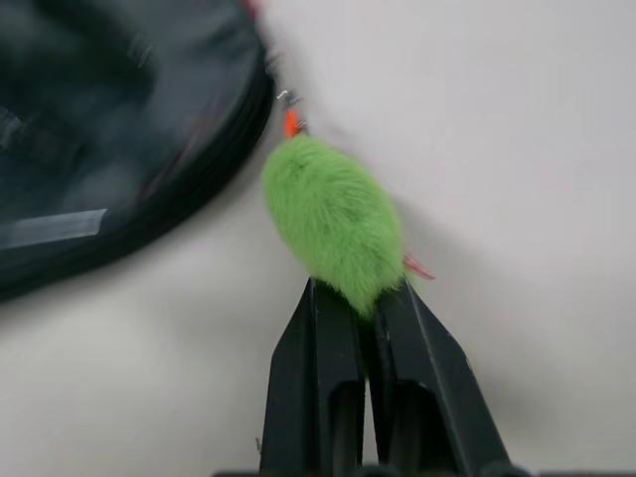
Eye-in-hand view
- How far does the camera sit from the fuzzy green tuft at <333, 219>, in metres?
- around 0.079m
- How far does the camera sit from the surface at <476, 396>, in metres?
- around 0.062m
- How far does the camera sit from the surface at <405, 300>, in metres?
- around 0.071m
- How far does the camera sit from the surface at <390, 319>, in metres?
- around 0.068m
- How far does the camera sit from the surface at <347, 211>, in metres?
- around 0.080m
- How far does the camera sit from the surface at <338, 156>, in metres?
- around 0.090m
